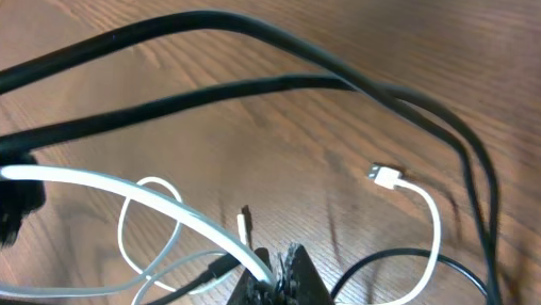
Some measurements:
Q1. Distance of pixel column 146, row 291 from the lens? Answer in m.
A1. 0.344 metres

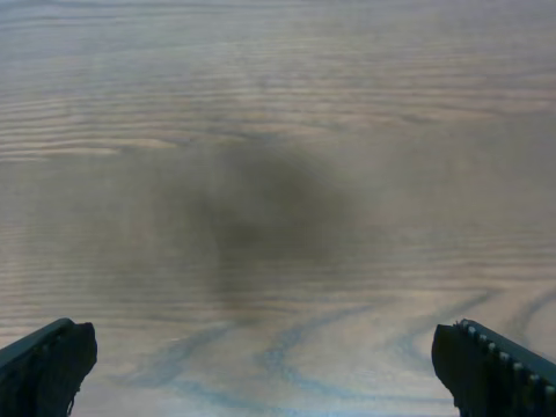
Q2. Distance of pixel column 85, row 132 from the lens? Answer in m.
A2. 0.398 metres

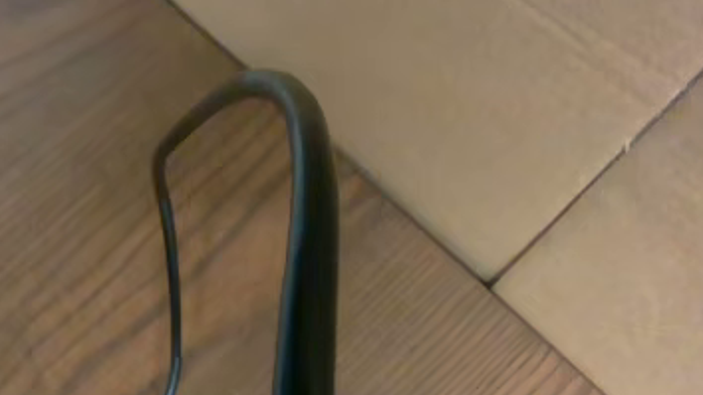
Q3. Distance of pixel column 167, row 124 from the lens? Answer in m.
A3. 0.354 metres

